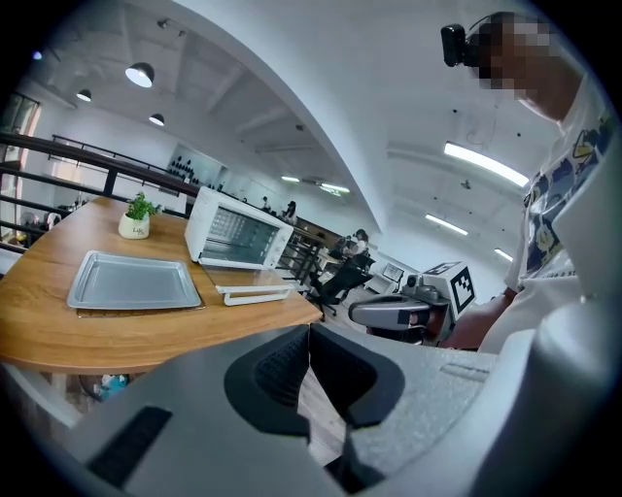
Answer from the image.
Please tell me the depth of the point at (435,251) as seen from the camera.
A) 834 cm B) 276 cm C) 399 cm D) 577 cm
C)
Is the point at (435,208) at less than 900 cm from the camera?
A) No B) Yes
B)
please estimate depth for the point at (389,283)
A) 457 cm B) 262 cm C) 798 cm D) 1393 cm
A)
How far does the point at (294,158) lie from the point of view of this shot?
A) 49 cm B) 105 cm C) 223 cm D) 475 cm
D)
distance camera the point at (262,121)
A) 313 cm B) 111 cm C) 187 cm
A)
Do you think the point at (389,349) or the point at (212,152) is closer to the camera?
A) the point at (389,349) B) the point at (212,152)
A)
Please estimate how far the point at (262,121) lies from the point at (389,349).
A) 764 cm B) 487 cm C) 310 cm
B)
